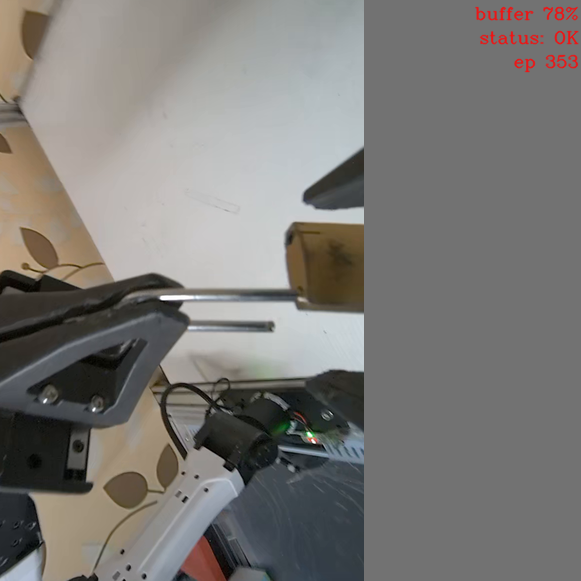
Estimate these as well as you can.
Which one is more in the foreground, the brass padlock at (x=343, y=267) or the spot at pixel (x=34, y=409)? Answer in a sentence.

Of the brass padlock at (x=343, y=267) and the spot at pixel (x=34, y=409), nearest the camera position is the brass padlock at (x=343, y=267).

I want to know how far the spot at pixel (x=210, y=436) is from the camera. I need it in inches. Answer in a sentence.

The spot at pixel (x=210, y=436) appears at a camera distance of 19.0 inches.

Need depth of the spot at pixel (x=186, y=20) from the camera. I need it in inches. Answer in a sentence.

The distance between the lens and the spot at pixel (x=186, y=20) is 16.5 inches.

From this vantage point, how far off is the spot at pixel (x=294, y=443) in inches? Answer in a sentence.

The spot at pixel (x=294, y=443) is at a depth of 21.3 inches.

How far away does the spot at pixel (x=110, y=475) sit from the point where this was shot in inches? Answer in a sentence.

The spot at pixel (x=110, y=475) has a depth from the camera of 27.1 inches.

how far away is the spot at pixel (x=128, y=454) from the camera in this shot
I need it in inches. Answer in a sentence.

The distance between the lens and the spot at pixel (x=128, y=454) is 28.5 inches.

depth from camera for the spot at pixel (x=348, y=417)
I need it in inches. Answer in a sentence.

Looking through the camera, the spot at pixel (x=348, y=417) is about 3.4 inches away.

